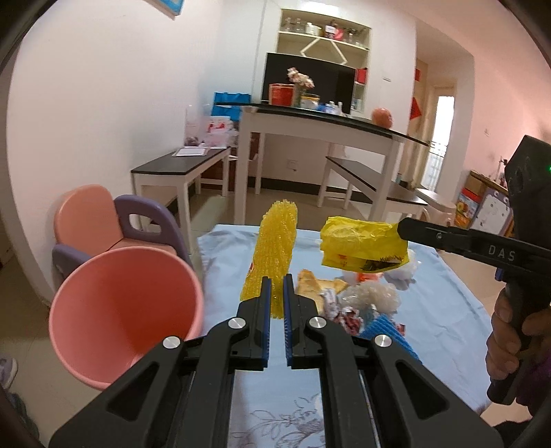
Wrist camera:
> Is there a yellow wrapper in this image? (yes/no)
yes
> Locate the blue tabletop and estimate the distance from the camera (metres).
column 441, row 310, 0.27 meters
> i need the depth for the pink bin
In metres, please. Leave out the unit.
0.27
